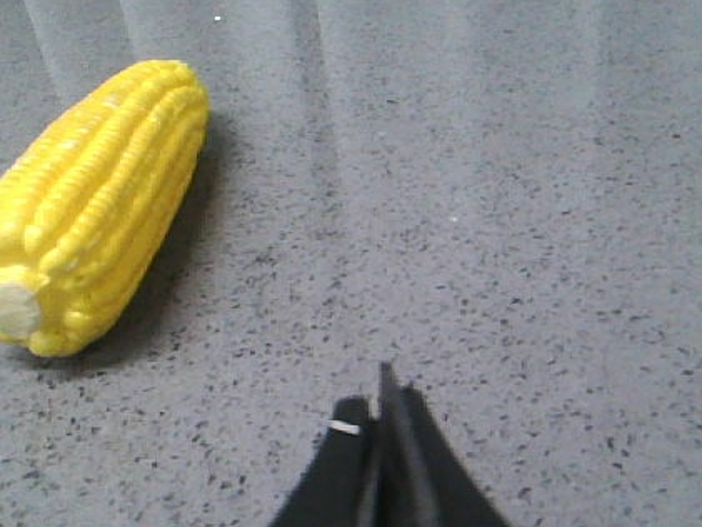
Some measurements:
is the gripper right of the corn
Yes or no?
=> Yes.
